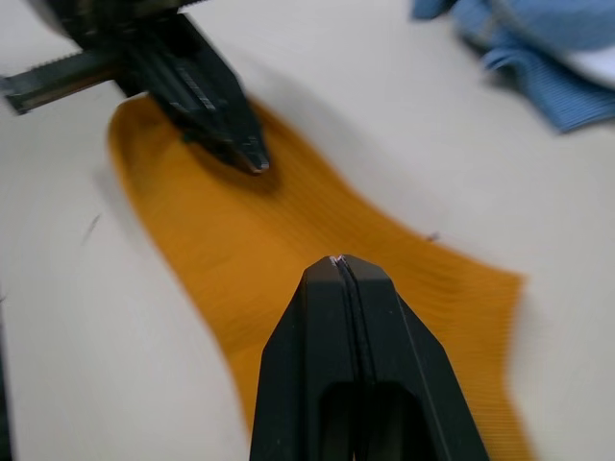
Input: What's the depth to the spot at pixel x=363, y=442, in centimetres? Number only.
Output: 6.1
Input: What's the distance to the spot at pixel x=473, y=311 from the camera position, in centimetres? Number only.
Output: 12.5
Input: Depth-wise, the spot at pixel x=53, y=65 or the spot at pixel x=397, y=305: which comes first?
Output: spot at pixel x=397, y=305
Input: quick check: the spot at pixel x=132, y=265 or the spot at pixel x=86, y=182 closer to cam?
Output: spot at pixel x=132, y=265
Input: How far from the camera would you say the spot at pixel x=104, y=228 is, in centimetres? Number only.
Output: 16.6
